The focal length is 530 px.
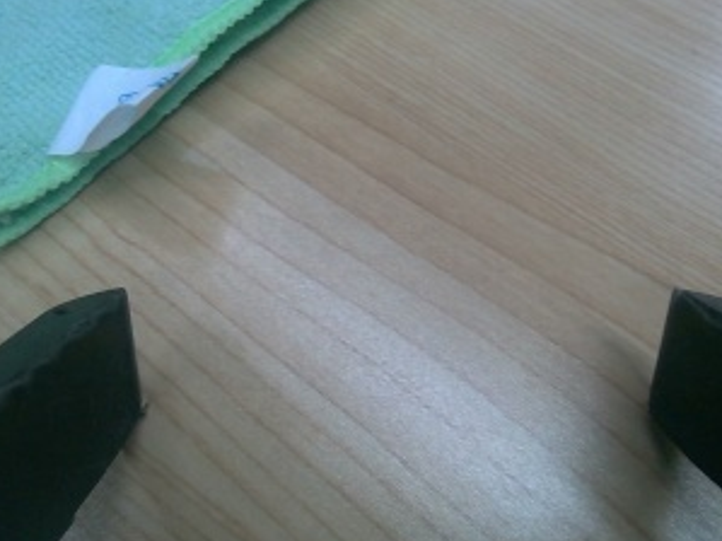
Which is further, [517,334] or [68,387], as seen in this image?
[517,334]

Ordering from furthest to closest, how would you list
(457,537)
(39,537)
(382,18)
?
(382,18) > (457,537) > (39,537)

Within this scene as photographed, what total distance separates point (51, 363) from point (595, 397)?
90 millimetres

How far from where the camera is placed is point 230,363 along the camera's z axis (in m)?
0.100

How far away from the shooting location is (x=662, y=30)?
0.143m

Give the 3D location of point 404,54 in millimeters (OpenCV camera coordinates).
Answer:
(11, -56, 137)

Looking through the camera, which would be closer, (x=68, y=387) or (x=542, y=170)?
(x=68, y=387)

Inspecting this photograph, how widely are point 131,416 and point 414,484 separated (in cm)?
4.9

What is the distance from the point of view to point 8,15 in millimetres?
127

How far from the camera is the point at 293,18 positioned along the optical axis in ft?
0.466

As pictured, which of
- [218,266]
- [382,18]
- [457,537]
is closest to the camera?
[457,537]

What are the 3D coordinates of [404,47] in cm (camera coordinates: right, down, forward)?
(1.1, -5.8, 13.8)

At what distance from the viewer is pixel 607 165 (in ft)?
0.402

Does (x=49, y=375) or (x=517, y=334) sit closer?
(x=49, y=375)

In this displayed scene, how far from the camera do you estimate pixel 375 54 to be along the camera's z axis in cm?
13.7

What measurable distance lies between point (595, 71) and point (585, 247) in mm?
53

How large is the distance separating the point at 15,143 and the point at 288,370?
78 millimetres

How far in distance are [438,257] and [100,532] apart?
0.080 metres

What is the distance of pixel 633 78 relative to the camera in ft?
0.442

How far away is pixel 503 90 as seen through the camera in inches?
5.19

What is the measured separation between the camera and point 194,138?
123 millimetres

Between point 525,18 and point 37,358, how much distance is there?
141mm

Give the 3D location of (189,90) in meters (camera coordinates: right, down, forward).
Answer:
(-0.041, -0.043, 0.126)
